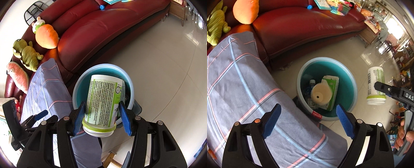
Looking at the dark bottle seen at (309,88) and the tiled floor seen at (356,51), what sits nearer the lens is the dark bottle.
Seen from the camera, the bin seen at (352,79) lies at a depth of 296 millimeters.
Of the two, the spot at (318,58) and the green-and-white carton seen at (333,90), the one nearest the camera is the spot at (318,58).
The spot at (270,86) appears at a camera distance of 160 millimeters.
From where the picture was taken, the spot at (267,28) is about 329 millimeters away.
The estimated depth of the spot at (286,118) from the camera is 141 millimeters.
